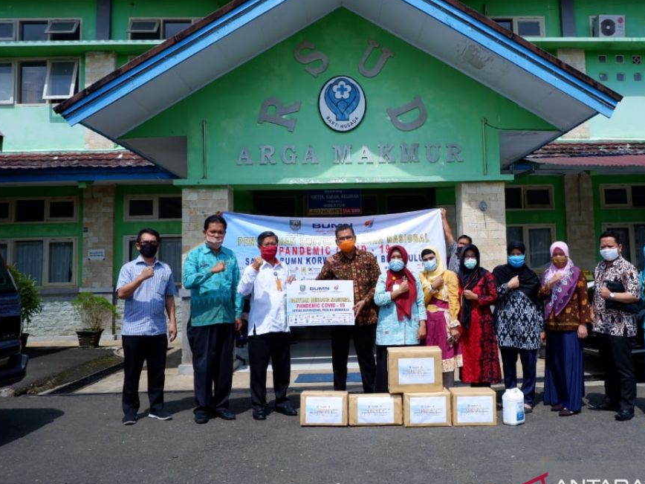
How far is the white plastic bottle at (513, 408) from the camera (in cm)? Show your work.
Edges: (512, 388), (513, 425)
True size ≈ 35.6 cm
Size in pixels = √((513 - 512)² + (425 - 388)²) = 37 px
Focal length ≈ 610 px
Distance = focal length × true size / size in pixels = 610 × 35.6 / 37 = 586.9 cm
